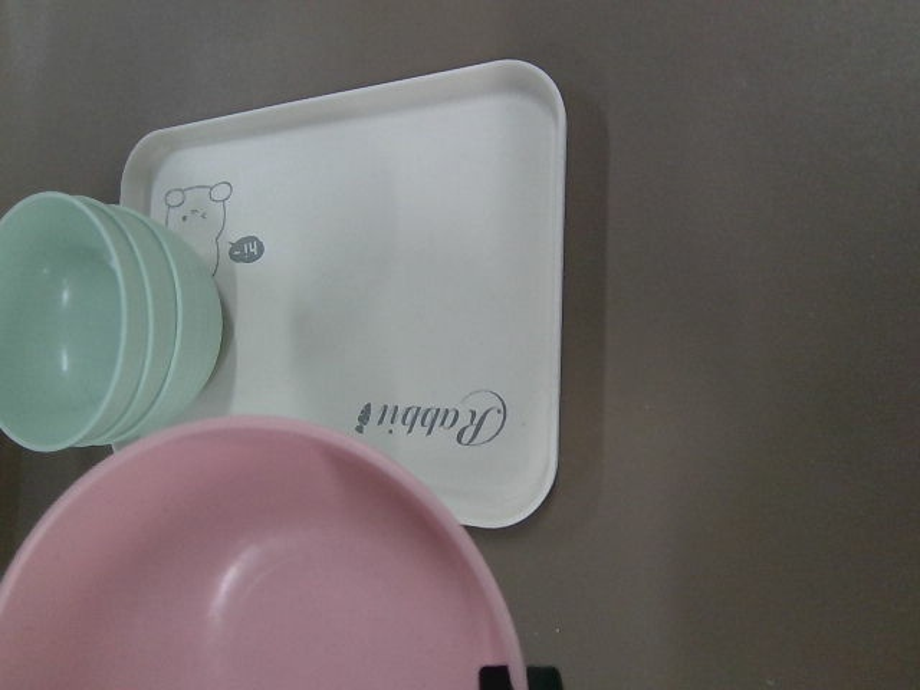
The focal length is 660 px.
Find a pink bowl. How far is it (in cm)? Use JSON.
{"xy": [237, 552], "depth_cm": 19.5}
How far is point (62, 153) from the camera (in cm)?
49.6
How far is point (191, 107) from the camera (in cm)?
43.3
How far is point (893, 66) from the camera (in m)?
0.255
